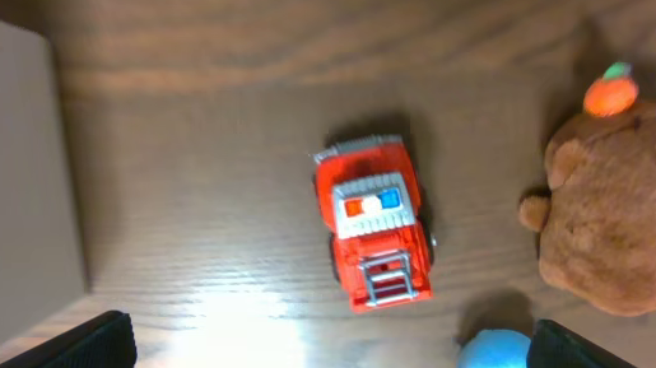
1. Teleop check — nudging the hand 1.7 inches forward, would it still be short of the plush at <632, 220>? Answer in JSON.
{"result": true}
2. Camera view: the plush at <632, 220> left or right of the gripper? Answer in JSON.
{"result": "right"}
